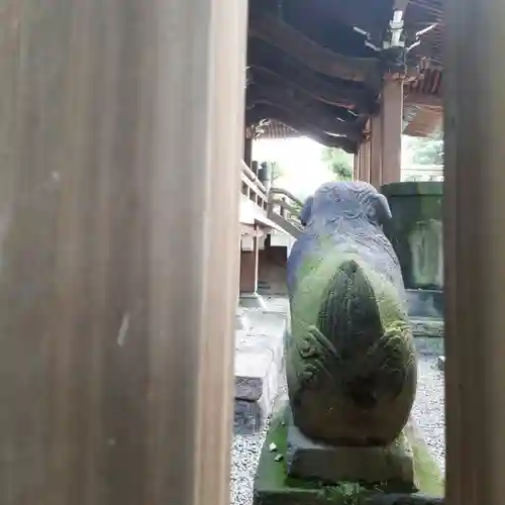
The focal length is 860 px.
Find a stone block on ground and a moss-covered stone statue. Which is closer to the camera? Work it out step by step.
Stone block on ground: at (258, 370), depth ≈ 363.2 cm
Moss-covered stone statue: at (348, 321), depth ≈ 255.1 cm
Depths: 255.1 < 363.2
Closer: moss-covered stone statue
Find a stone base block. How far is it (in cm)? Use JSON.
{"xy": [348, 461], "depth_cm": 270.3}
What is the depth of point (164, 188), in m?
1.67
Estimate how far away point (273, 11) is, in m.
4.70
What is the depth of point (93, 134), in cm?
166.8
